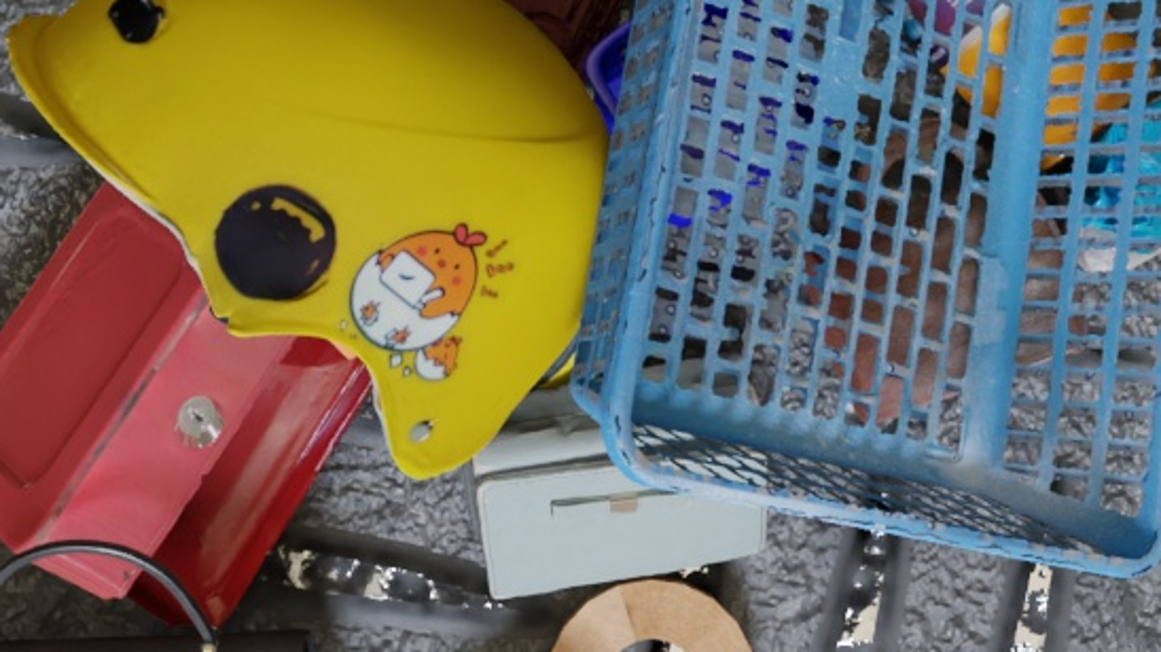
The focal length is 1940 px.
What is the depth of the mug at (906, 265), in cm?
87.0
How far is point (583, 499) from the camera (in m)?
0.817
